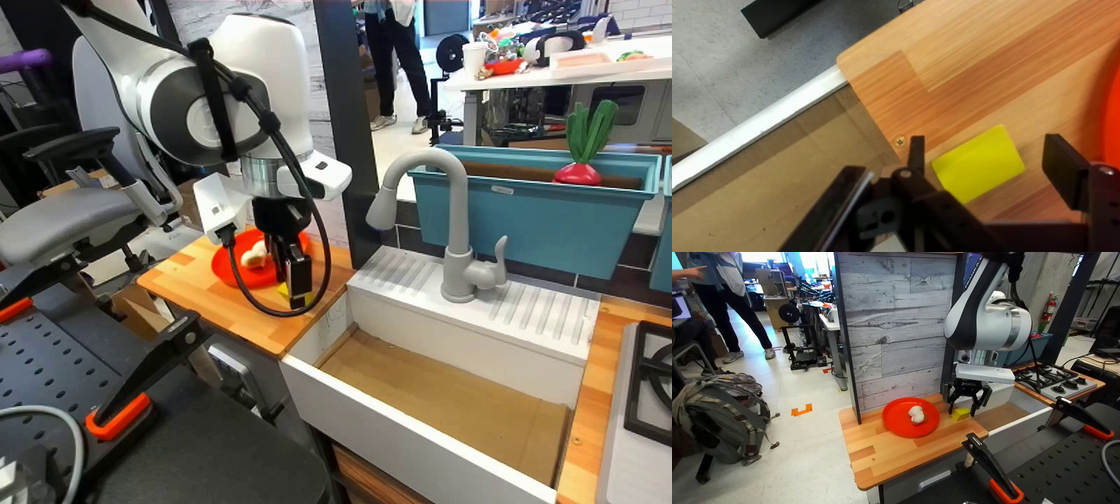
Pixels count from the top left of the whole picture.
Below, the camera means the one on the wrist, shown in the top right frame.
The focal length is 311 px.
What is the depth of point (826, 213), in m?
0.10
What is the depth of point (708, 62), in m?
0.70
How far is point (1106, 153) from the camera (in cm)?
19.0
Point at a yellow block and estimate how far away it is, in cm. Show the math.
Location: (978, 164)
Edges: (942, 186), (1014, 146)
Size in the image = sqrt((1014 - 942)**2 + (186 - 146)**2) = 82 px
Real size ~ 5.0 cm
Distance = focal length * real size / size in the image = 311 * 5.0 / 82 = 19.0 cm
